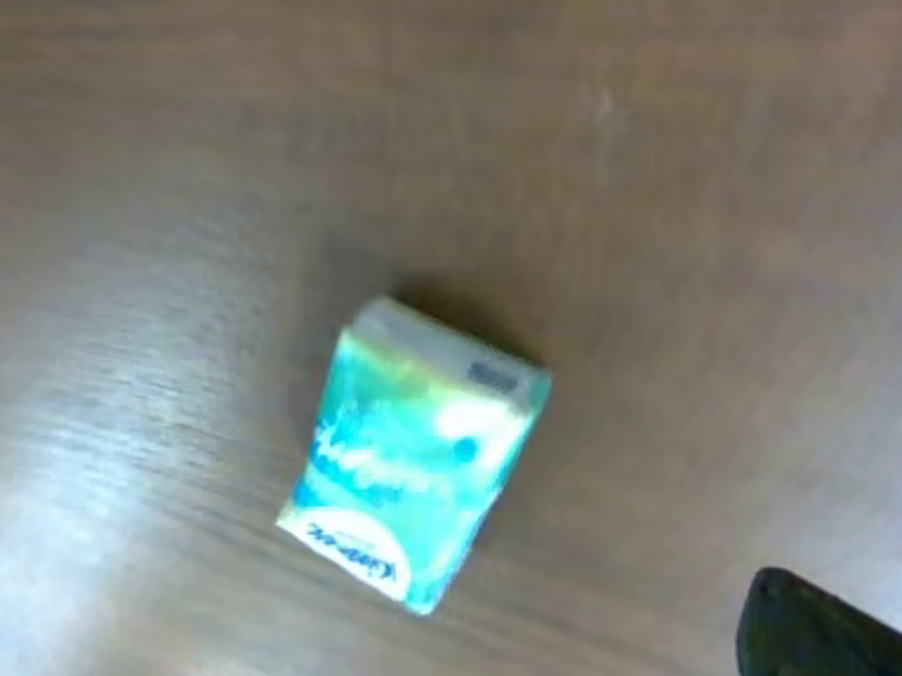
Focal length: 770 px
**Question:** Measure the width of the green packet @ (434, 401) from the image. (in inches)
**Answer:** I'd put it at 1.9 inches.

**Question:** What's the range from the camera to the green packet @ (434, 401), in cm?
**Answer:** I'd estimate 18.3 centimetres.

